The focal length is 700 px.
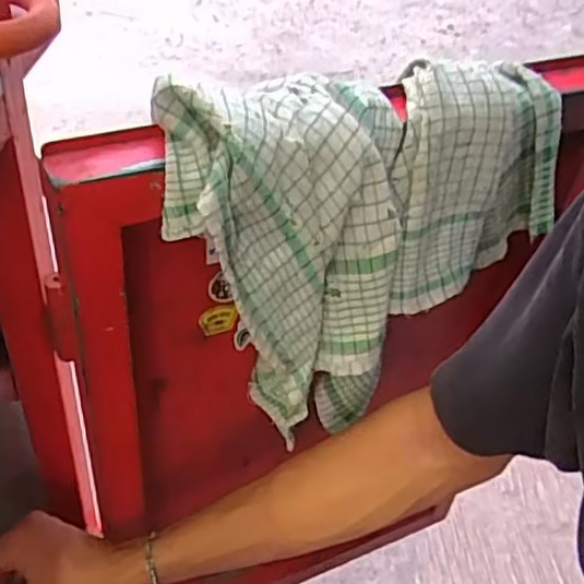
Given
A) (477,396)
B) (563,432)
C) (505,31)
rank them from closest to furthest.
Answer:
(563,432) < (477,396) < (505,31)

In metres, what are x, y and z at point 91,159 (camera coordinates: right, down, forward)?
(-0.111, -0.073, 0.382)

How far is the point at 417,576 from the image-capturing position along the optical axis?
3.727ft

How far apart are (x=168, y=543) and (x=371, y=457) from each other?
0.550 feet

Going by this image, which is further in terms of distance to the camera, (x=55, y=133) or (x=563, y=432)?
(x=55, y=133)

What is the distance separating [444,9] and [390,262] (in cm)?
252.6

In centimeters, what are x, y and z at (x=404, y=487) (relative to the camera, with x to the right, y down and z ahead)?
(7.8, 13.5, 48.2)

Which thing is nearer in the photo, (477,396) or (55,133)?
(477,396)

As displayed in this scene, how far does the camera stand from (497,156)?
47.6cm

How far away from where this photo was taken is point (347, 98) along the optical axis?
0.44 m

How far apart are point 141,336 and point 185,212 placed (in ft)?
0.44

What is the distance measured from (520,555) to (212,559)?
83.5 cm

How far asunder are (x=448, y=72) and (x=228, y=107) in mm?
157

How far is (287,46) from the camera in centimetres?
246.3

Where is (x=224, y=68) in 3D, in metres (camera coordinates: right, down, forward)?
(-0.229, -0.751, 2.363)

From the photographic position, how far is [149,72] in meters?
2.43

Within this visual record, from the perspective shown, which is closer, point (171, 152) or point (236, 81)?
point (171, 152)

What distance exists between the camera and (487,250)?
551mm

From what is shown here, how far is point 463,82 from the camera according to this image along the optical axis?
18.10 inches

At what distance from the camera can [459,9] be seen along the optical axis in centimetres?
271.9

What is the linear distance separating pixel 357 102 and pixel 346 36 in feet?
7.43

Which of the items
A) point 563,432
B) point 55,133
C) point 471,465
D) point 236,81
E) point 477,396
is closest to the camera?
point 563,432

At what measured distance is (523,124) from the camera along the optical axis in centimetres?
49.6
